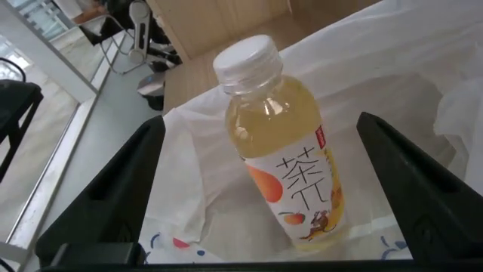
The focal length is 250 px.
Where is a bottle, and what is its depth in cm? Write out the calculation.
Location: (274, 120)
Edges: (244, 161), (321, 118)
Apparent size = sqrt((321 - 244)**2 + (161 - 118)**2) = 88 px
Physical size ~ 5.4 cm
Depth = focal length * physical size / apparent size = 250 * 5.4 / 88 = 15.3 cm
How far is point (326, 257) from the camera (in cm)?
21.4
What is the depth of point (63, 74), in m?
2.317
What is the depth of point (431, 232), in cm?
7.4
